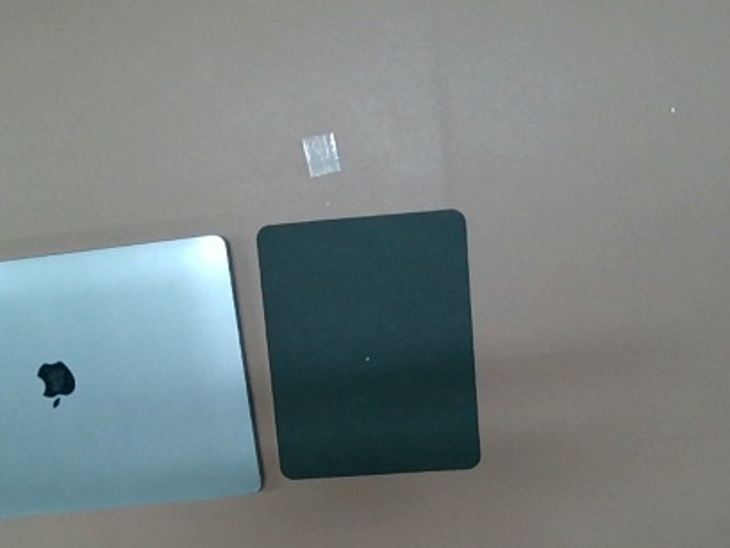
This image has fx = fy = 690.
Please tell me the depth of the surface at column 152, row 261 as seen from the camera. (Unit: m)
About 0.543 m
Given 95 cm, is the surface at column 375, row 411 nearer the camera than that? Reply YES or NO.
YES
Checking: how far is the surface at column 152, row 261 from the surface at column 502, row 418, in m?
About 0.303 m
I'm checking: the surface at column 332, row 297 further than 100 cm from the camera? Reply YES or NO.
NO
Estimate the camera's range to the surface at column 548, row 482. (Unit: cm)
About 54.8 cm
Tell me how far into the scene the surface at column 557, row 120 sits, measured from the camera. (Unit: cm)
About 52.8 cm
